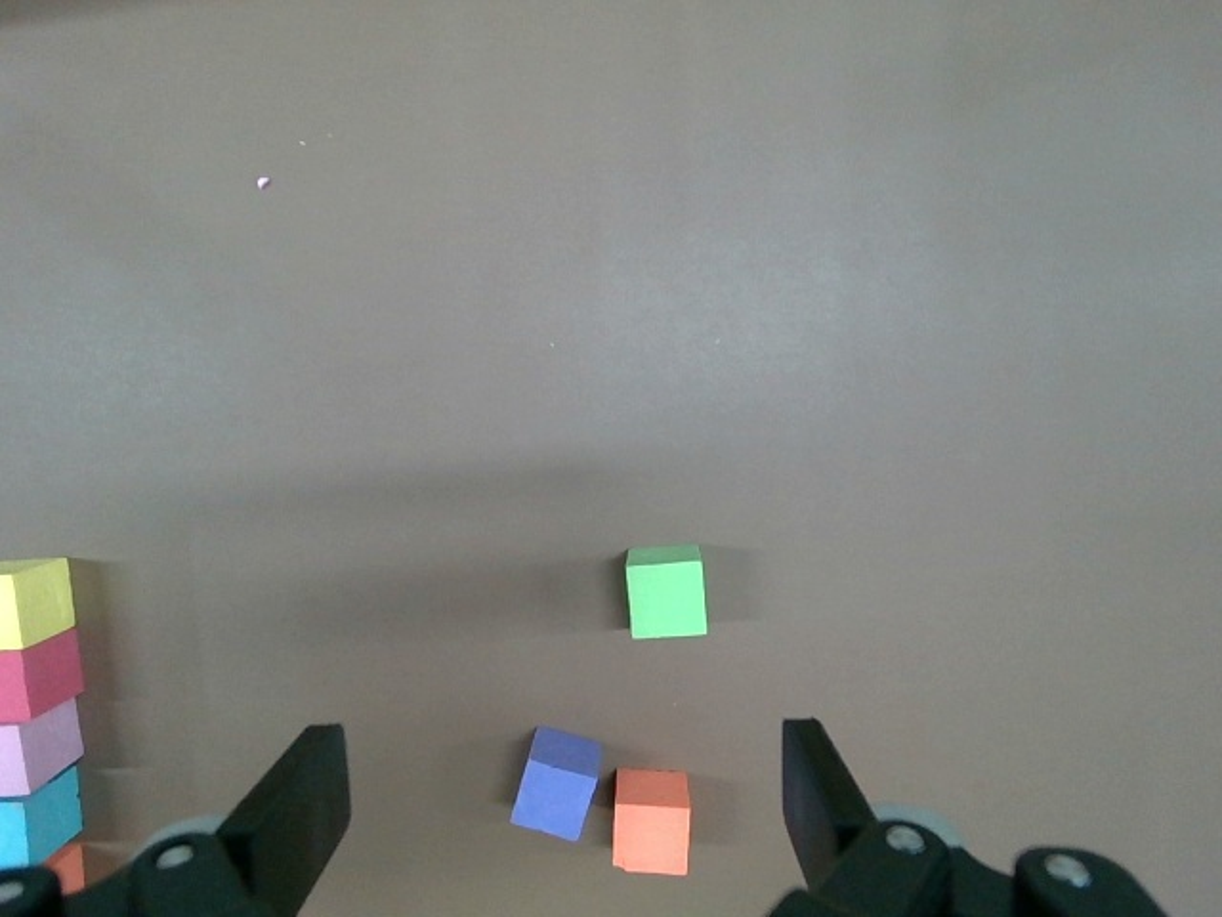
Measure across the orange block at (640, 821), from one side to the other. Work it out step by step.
Real size ≈ 6.0 cm
Edge pixels: (615, 820), (688, 823)
Apparent size = √((688 - 615)² + (823 - 820)²) = 73 px
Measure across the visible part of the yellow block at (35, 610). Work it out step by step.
Real size ≈ 6.7 cm
Edge pixels: (32, 560), (38, 642)
Apparent size = √((38 - 32)² + (642 - 560)²) = 82 px
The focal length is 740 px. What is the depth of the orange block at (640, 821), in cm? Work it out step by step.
Depth = focal length × real size / apparent size = 740 × 6.0 / 73 = 60.8 cm
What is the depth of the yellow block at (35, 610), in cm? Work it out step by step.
Depth = focal length × real size / apparent size = 740 × 6.7 / 82 = 60.5 cm
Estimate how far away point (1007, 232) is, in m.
0.600
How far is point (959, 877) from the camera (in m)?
0.099
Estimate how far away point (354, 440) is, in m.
0.626
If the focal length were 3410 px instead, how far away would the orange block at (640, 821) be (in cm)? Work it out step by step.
Depth = focal length × real size / apparent size = 3410 × 6.0 / 73 = 280.3 cm
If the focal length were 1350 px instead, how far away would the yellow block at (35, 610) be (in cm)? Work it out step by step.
Depth = focal length × real size / apparent size = 1350 × 6.7 / 82 = 110.3 cm
